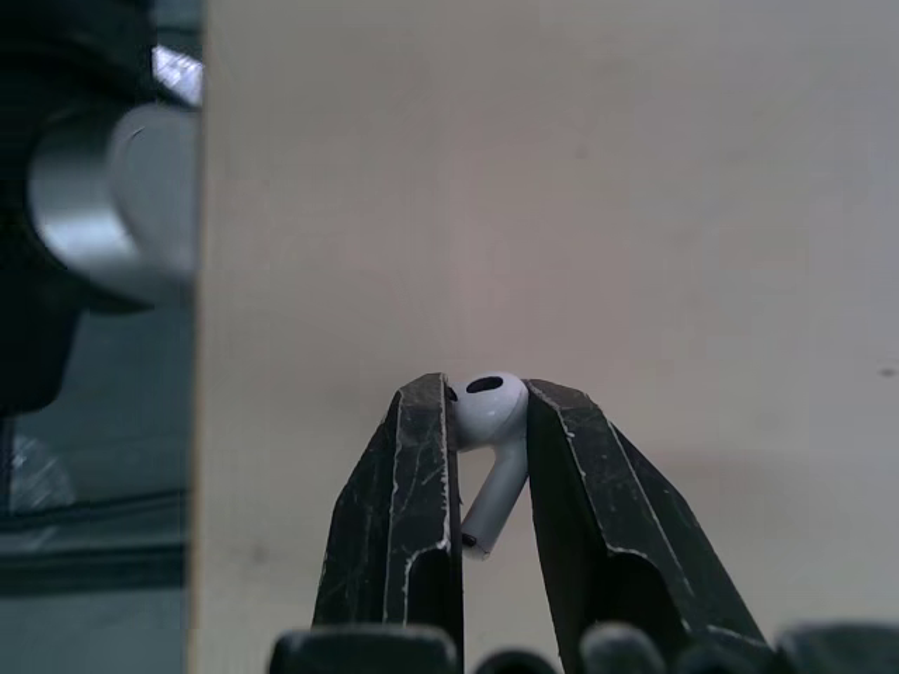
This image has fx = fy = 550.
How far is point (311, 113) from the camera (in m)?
0.108
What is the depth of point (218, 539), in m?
0.096
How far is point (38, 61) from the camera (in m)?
0.219
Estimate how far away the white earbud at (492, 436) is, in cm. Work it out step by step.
Real span ≈ 2.7 cm
Edges: (489, 372), (498, 533)
Span in the image = √((498 − 489)² + (533 − 372)²) = 161 px
Depth = focal length × real span ÷ span in the image = 550 × 2.7 ÷ 161 = 9.2 cm
